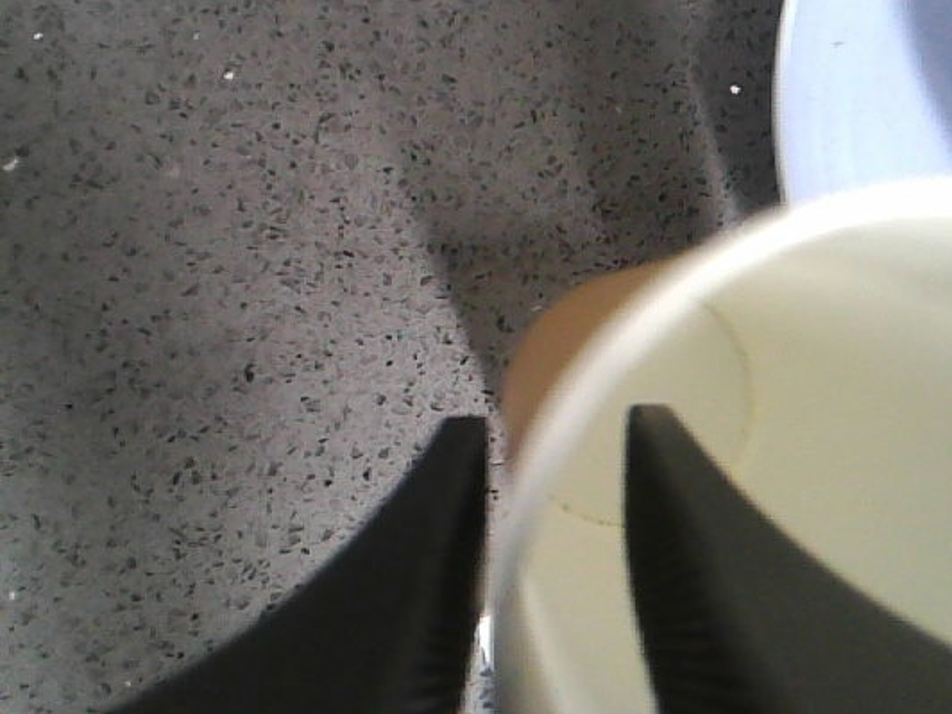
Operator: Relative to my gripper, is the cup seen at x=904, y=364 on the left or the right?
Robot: right
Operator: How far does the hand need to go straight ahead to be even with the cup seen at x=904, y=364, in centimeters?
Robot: 2.2
